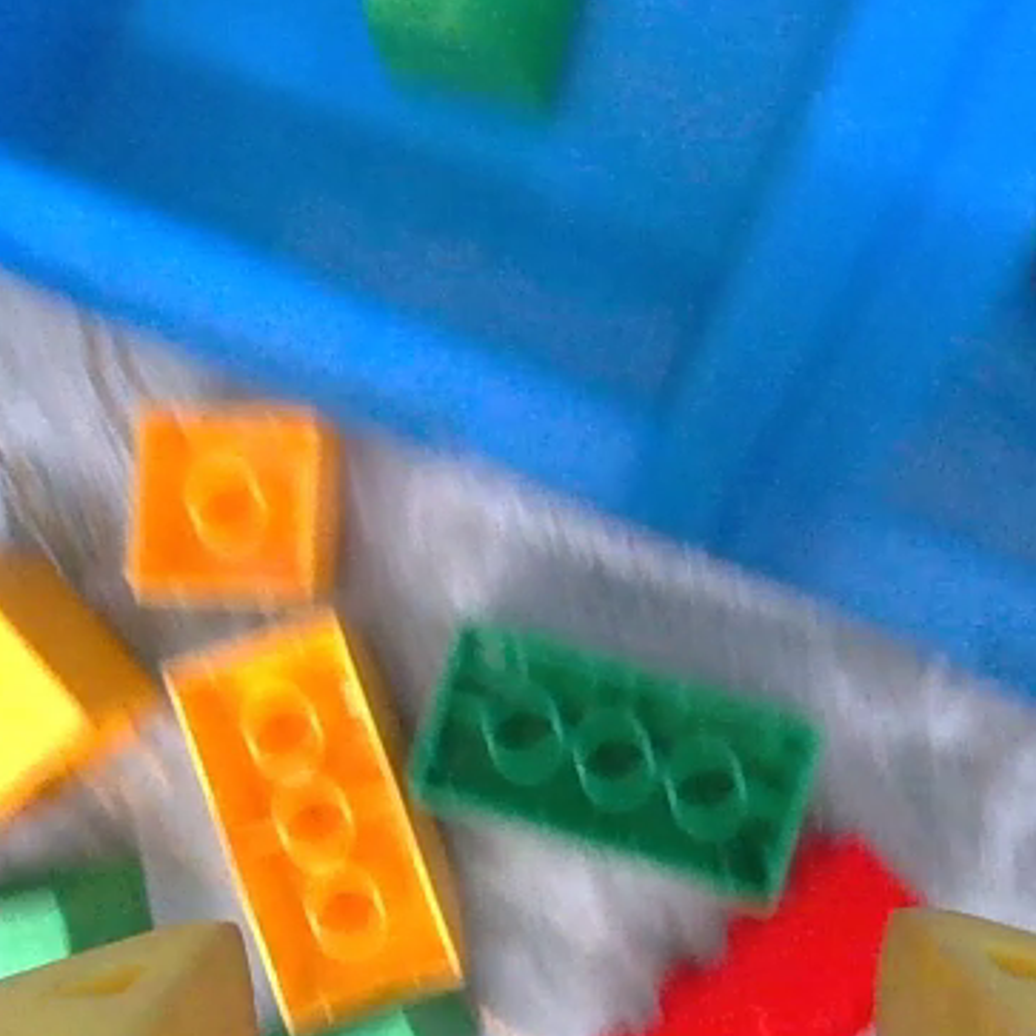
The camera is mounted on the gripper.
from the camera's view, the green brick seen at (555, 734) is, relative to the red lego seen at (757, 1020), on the left.
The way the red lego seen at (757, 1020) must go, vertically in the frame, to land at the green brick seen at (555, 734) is up.
